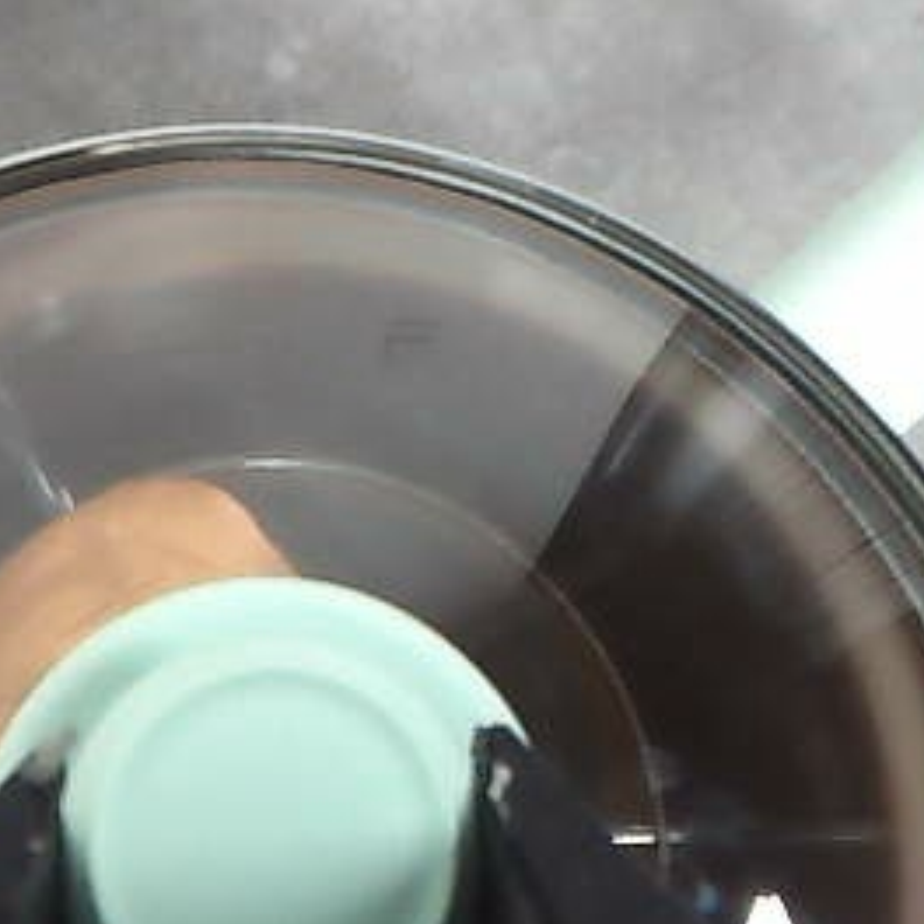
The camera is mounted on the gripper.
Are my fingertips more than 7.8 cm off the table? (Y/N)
Y
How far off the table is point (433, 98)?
0.0 cm
